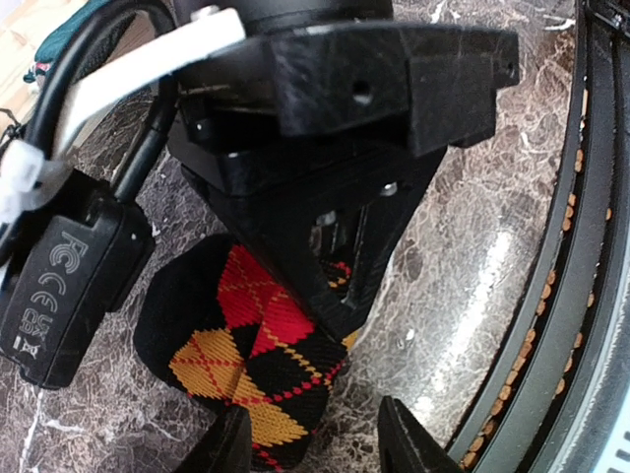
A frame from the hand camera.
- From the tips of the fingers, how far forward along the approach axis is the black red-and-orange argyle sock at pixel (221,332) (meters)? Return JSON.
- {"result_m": 0.046}
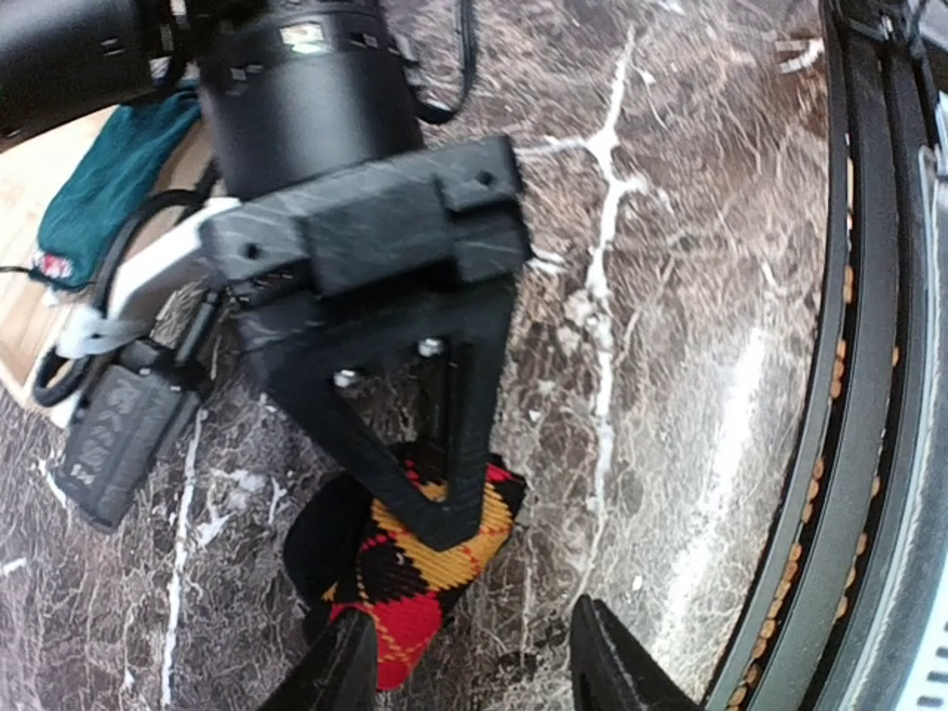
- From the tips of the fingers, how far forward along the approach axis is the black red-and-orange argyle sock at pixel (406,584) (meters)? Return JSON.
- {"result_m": 0.037}
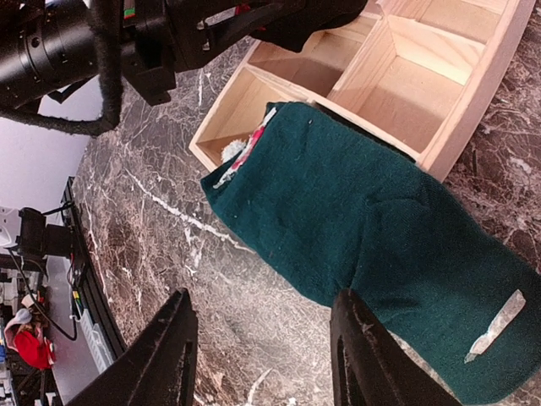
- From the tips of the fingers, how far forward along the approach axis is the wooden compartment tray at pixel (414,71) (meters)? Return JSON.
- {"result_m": 0.147}
